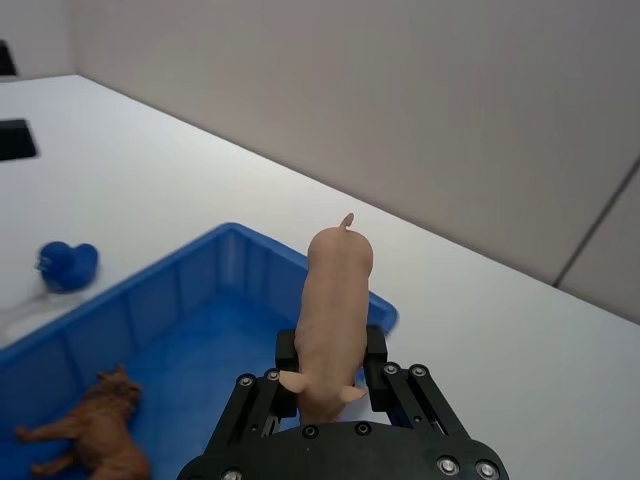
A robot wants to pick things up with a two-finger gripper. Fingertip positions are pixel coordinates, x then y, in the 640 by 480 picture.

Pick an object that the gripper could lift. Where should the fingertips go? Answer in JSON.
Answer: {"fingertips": [[34, 297], [106, 245]]}

